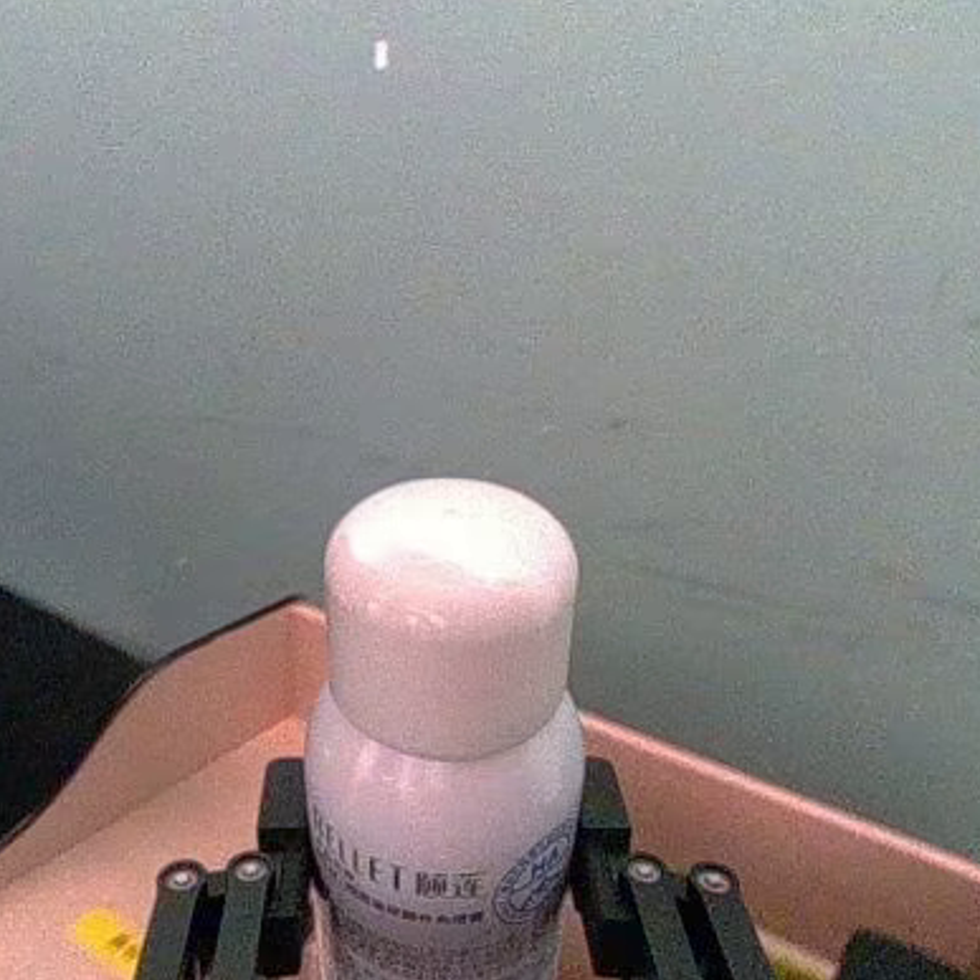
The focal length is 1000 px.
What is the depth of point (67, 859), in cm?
34.6
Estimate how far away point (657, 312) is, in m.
0.39
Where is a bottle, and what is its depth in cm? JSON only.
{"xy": [441, 743], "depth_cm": 12.4}
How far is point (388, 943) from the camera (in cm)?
13.7
